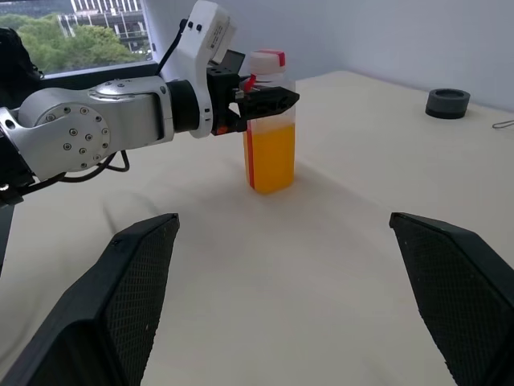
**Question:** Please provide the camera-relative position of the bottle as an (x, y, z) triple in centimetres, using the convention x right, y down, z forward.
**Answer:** (1.9, -6.2, 36.4)

